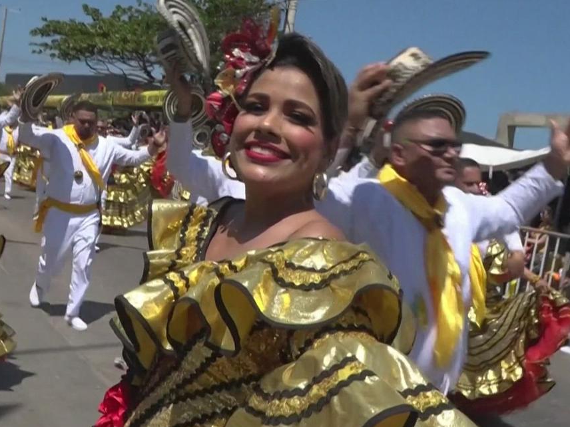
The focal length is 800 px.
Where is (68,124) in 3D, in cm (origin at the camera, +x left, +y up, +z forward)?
(202, 83, 757)

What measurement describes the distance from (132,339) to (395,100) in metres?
1.14

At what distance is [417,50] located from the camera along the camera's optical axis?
248 cm

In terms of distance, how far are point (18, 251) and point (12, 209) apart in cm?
467

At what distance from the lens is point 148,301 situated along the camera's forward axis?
1733 mm

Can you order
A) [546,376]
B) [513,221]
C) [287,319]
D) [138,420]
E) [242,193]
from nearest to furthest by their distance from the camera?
[287,319] → [138,420] → [513,221] → [242,193] → [546,376]

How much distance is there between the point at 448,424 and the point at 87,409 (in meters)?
4.08

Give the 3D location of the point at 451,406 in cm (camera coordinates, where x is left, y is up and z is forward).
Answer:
(-30, -34, 143)

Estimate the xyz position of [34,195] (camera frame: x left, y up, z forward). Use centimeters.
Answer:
(559, 39, 1812)

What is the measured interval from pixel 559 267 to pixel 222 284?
955 centimetres

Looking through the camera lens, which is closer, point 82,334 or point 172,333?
point 172,333

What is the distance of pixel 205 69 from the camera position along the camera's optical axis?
2.39 metres

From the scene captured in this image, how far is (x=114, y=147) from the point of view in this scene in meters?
7.67

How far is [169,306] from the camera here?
1.73m

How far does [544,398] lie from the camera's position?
668 centimetres

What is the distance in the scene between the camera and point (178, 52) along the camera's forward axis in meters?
2.34

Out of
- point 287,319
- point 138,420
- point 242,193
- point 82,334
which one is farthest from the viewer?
point 82,334

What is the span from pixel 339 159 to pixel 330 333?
1361 millimetres

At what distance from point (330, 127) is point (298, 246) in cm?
38

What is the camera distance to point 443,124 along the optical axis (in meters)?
3.07

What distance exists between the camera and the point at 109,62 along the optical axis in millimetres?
30596

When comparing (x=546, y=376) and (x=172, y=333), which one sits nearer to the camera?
(x=172, y=333)
